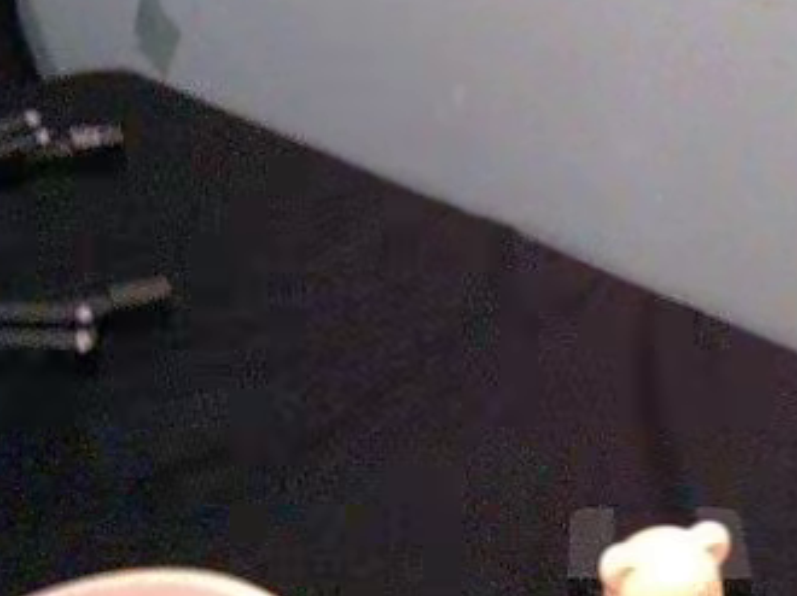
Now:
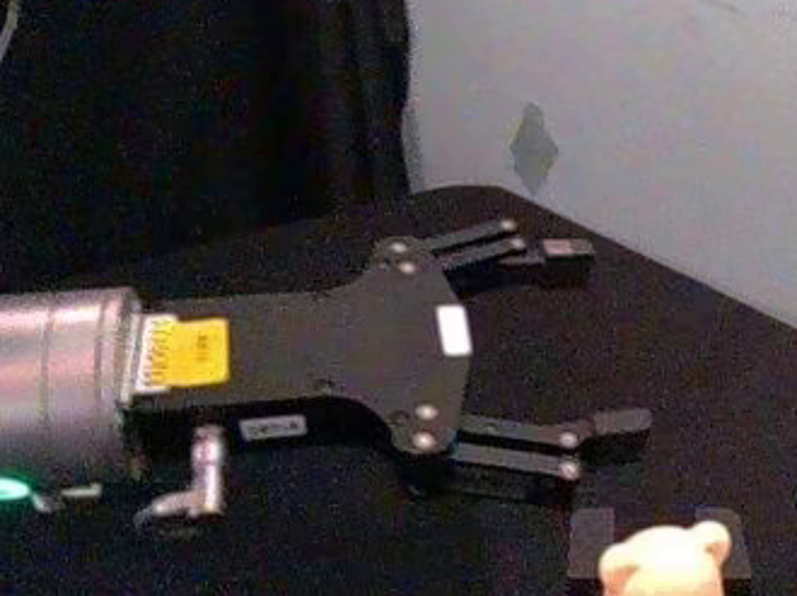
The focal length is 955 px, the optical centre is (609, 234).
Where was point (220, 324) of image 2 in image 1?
out of view
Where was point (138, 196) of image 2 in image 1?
out of view
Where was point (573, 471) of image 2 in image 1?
[89, 343]
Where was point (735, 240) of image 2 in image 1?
[350, 111]
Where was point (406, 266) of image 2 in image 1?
out of view
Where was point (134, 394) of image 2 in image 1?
out of view
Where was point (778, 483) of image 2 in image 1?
[369, 331]
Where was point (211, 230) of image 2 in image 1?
out of view
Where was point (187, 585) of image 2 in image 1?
out of view
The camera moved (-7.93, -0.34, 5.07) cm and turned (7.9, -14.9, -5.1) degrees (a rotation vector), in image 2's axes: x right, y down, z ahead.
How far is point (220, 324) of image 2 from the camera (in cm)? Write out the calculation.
In image 1: out of view, so can't triangulate
Estimated depth ≈ 28.7 cm
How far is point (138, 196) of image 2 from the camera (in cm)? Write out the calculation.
In image 1: out of view, so can't triangulate
Estimated depth ≈ 85.4 cm
